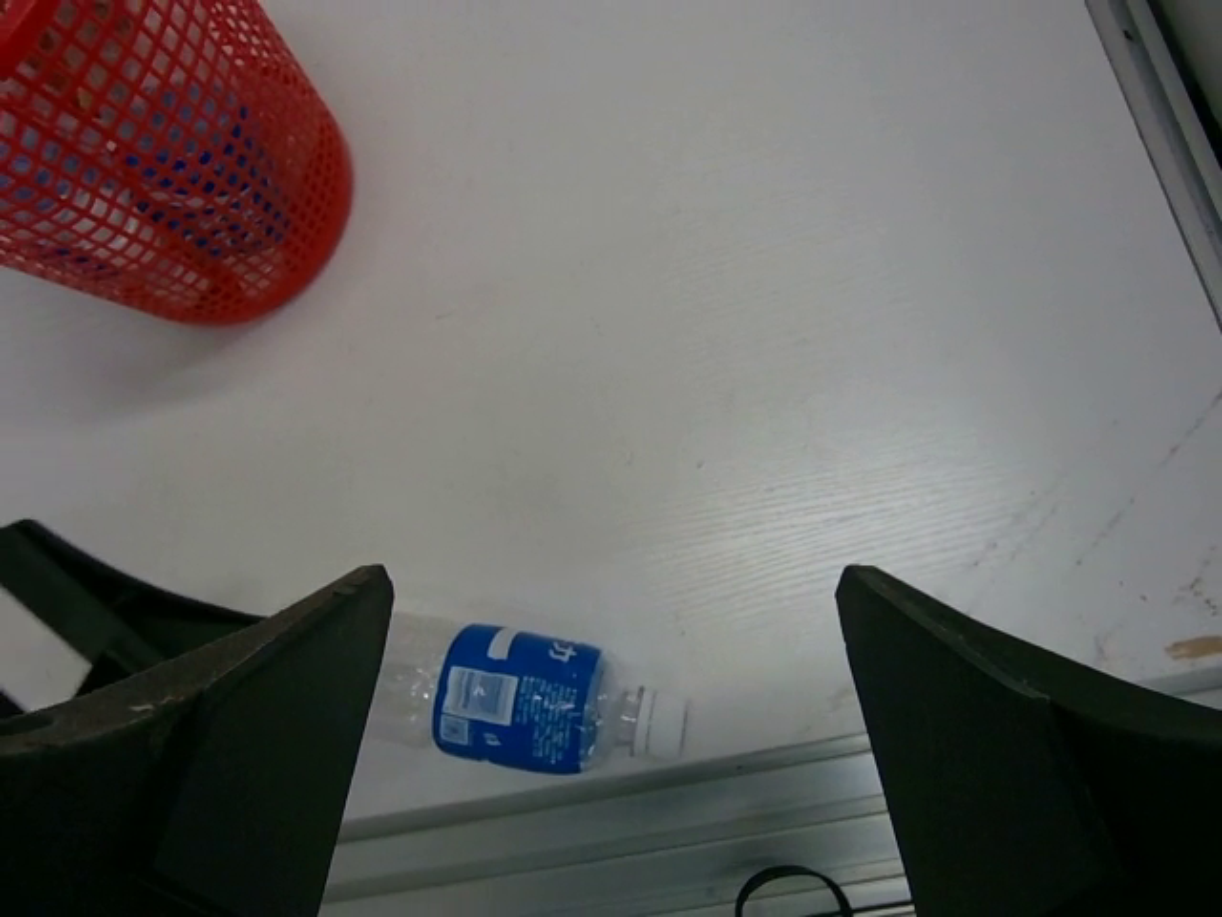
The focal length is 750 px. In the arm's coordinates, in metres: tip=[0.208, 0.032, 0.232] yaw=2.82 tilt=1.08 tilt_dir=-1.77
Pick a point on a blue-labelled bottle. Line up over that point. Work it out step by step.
Blue-labelled bottle: pixel (485, 692)
Going straight down, the gripper lands at: (716, 613)
Error right in the image ~ -0.098 m
Error up in the image ~ -0.036 m
Image right, in the arm's axes = (cos(yaw), sin(yaw)) = (cos(2.82), sin(2.82)) = (-0.949, 0.316)
Image up, in the arm's axes = (-sin(yaw), cos(yaw)) = (-0.316, -0.949)
Move = error right * image right + error up * image up = -0.098 * (-0.949, 0.316) + (-0.036) * (-0.316, -0.949) = (0.104, 0.003) m
Target = tip + move = (0.208, 0.032) + (0.104, 0.003) = (0.312, 0.035) m
Distance to move = sqrt(0.104**2 + 0.003**2) = 0.104 m
Lined up to begin with (within 0.02 m)? 0.104 >= 0.02, so no
